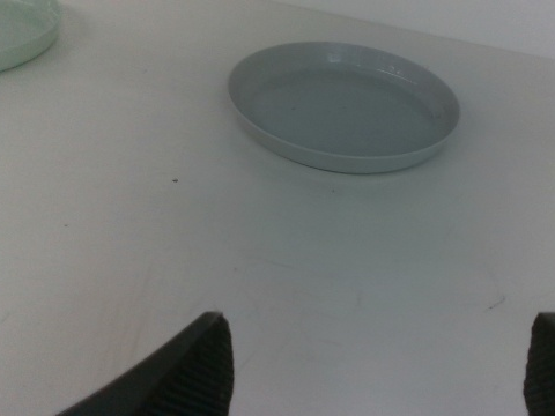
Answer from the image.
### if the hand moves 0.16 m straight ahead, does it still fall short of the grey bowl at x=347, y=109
Yes

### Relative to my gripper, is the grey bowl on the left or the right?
Left

